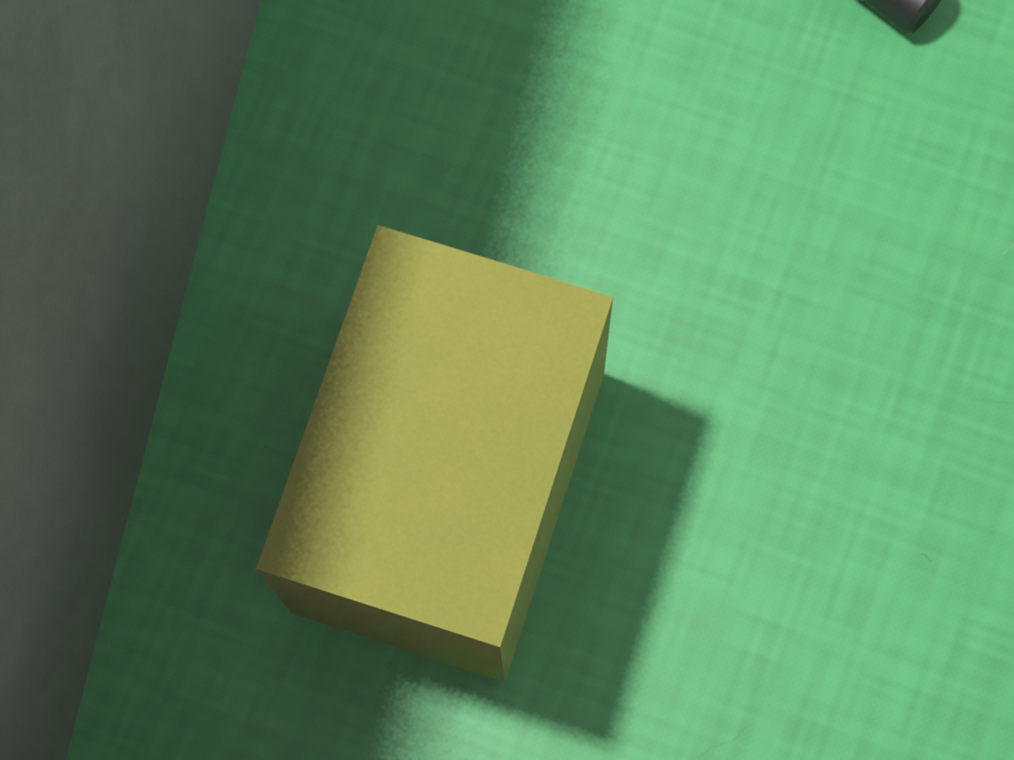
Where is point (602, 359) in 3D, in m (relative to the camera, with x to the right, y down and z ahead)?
(0.017, -0.004, 0.393)

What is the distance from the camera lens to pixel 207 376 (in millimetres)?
419

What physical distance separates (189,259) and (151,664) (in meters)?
0.08

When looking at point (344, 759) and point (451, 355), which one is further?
point (344, 759)

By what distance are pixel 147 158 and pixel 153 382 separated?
0.06m

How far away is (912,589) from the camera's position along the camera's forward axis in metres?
0.41

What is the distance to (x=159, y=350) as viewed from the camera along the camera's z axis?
41.0 cm

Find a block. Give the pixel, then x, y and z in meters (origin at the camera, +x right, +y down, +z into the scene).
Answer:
(438, 453), at (-0.011, 0.012, 0.360)

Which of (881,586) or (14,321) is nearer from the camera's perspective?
(14,321)

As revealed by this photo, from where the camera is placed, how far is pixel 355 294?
1.205 feet

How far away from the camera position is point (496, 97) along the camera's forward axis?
43.2 cm

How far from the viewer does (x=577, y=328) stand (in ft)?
1.20

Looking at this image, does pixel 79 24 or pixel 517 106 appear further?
pixel 517 106

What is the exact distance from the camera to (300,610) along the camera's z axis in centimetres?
39.6

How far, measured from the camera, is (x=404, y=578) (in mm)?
355

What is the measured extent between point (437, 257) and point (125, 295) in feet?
0.18

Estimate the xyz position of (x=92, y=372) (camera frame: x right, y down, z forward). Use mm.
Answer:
(-70, -1, 364)

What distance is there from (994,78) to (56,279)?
0.20m
